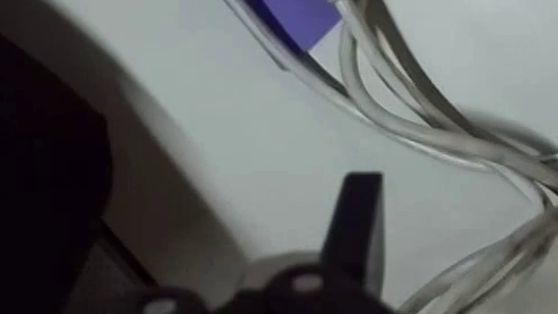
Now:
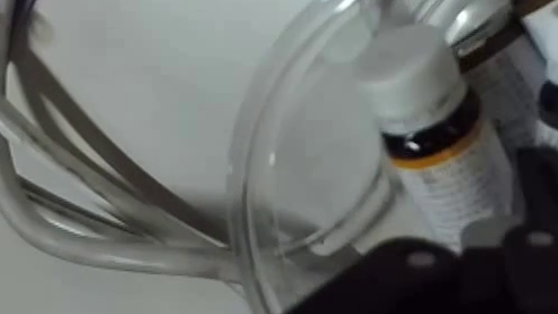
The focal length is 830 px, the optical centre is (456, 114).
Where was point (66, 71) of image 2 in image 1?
[400, 15]
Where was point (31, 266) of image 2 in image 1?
[318, 144]
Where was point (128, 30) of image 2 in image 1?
out of view
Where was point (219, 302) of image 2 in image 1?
[461, 187]
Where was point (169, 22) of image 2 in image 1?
out of view
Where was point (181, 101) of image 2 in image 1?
[482, 48]
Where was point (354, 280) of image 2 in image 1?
on the gripper
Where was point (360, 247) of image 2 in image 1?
out of view
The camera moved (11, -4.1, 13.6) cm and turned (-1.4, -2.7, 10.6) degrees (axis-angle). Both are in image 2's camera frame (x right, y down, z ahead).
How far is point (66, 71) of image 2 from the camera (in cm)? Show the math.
Same point in image 1: (400, 15)
Lens distortion: small
Without the rotation = (400, 15) rotated by (1.4, 2.7, -10.6) degrees = (420, 3)
Shift in x = 420 − 66 = 354 px
Pixels from centre = 420 − 456 = -36 px
Depth = (focal length × move right − pixels from centre × move ahead) ÷ shift = (830 × 11 − (-36) × 13.6) ÷ 354 = (9130 − (-489.6)) ÷ 354 = 9619.6 ÷ 354 = 27.2 cm
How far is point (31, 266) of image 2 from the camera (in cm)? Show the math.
Same point in image 1: (318, 144)
Lens distortion: small
Without the rotation = (318, 144) rotated by (1.4, 2.7, -10.6) degrees = (364, 145)
Shift in x = 364 − 31 = 333 px
Pixels from centre = 364 − 456 = -92 px
Depth = (focal length × move right − pixels from centre × move ahead) ÷ shift = (830 × 11 − (-92) × 13.6) ÷ 333 = (9130 − (-1251.2)) ÷ 333 = 10381.2 ÷ 333 = 31.2 cm
